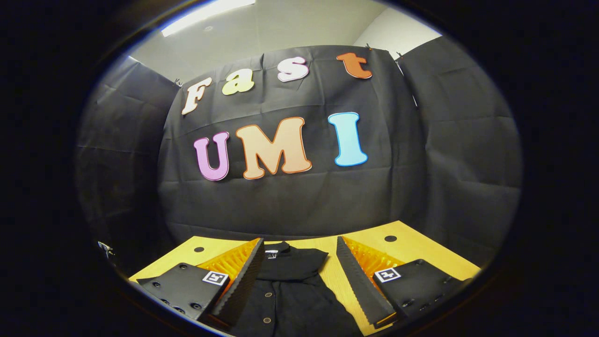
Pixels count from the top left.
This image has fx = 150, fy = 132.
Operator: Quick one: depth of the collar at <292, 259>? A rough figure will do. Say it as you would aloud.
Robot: Four hundred sixty millimetres
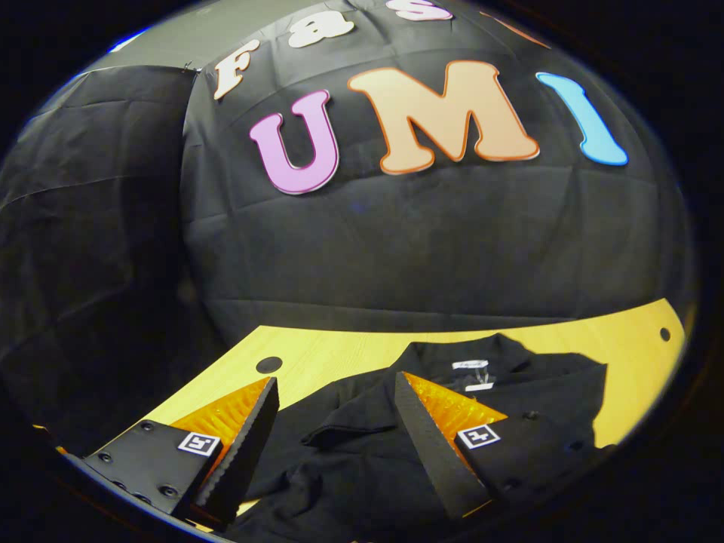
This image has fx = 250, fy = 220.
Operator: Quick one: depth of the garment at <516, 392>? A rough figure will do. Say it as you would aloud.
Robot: Two hundred twenty-nine millimetres
